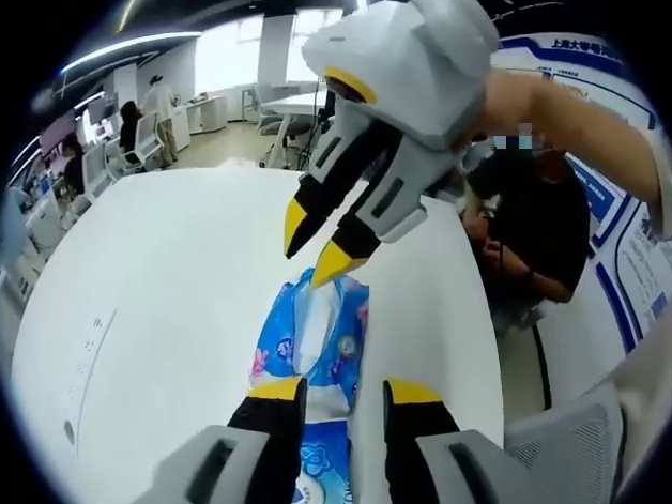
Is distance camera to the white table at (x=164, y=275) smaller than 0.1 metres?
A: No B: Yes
A
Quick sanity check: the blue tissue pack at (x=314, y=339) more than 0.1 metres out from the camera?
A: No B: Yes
B
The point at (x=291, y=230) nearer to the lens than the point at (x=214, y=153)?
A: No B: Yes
B
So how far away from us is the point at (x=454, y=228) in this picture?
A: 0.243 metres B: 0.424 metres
B
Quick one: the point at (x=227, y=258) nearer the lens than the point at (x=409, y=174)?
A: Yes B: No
B
